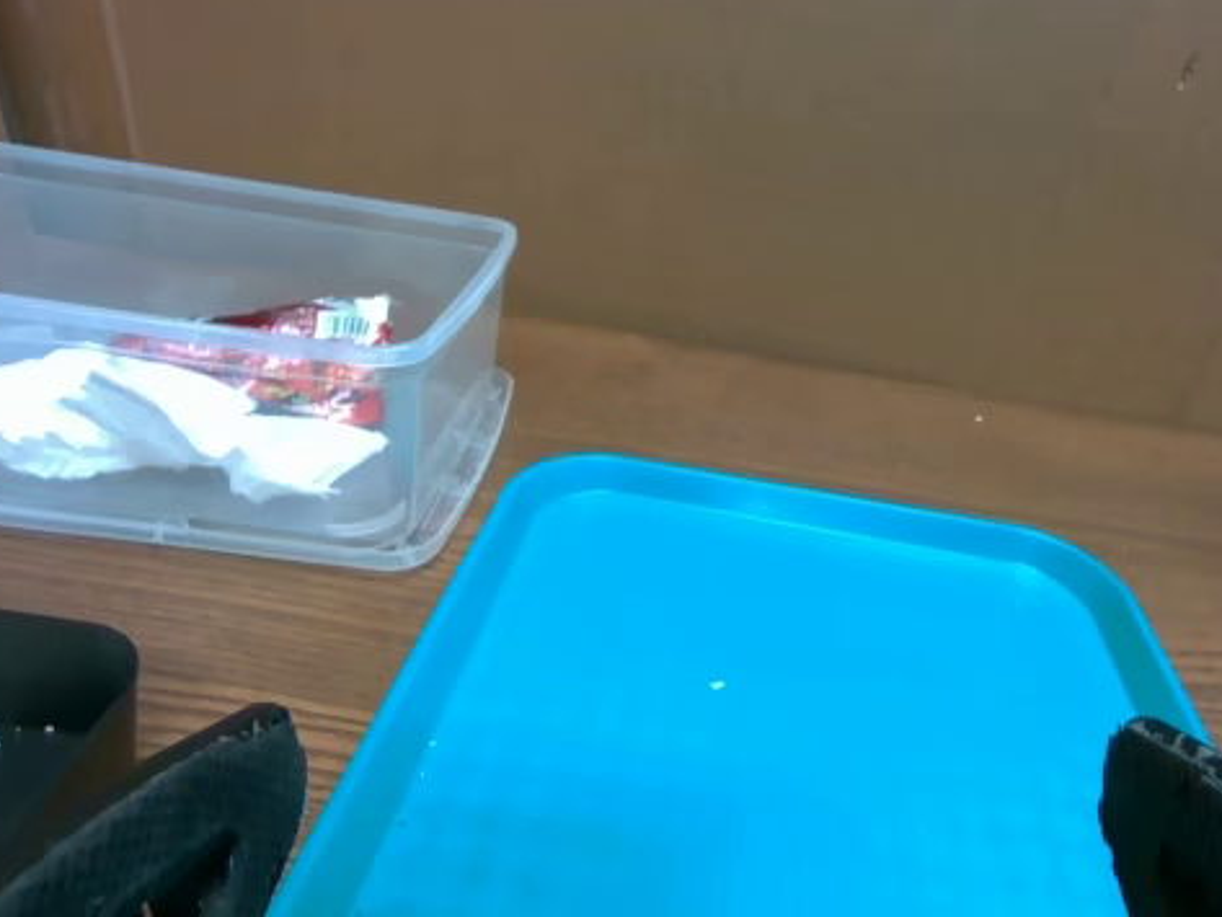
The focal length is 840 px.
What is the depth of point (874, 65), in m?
0.511
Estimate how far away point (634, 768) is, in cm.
28.9
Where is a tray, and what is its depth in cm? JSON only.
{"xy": [766, 696], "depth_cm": 32.7}
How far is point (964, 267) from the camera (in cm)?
57.0
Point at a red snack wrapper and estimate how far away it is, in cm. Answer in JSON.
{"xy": [319, 388], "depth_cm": 32.0}
